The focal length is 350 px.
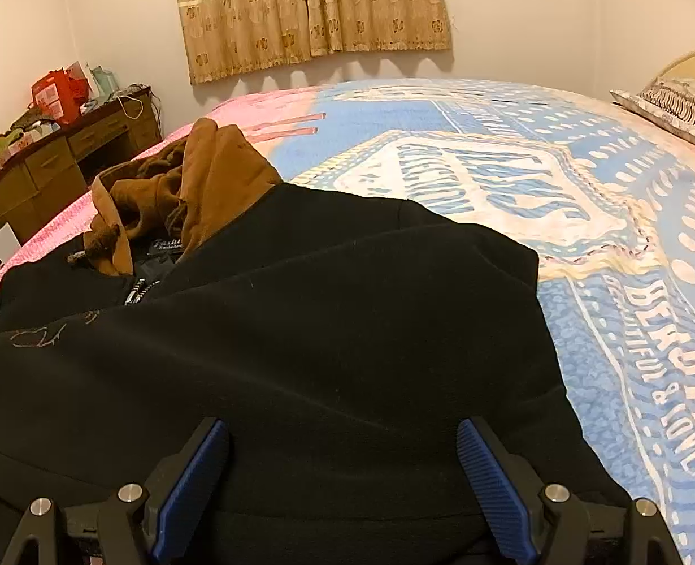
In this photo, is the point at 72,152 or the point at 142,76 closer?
the point at 72,152

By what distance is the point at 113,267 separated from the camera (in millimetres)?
226

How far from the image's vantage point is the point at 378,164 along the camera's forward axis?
320mm

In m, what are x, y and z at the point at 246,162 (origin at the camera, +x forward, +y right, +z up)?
(0.257, -0.078, 0.097)

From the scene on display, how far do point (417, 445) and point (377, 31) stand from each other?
5.927ft

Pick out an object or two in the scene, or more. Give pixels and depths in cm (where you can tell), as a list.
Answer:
- wooden desk (55, 164)
- large black hooded jacket (281, 345): 13.0 cm
- brown hood (202, 176): 24.0 cm
- pillow (693, 108)

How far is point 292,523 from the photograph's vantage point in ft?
0.266

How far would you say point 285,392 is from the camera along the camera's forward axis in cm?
11.5

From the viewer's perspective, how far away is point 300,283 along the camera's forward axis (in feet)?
0.486

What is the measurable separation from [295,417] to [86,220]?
438mm

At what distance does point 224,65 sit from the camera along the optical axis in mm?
1513

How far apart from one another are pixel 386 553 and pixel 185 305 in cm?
12.7

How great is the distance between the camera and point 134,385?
0.388 ft

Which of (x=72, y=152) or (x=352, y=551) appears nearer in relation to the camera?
(x=352, y=551)

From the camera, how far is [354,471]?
0.315 ft

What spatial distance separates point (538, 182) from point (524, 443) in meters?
0.251

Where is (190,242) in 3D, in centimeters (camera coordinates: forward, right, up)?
(22.1, -10.6, 3.0)
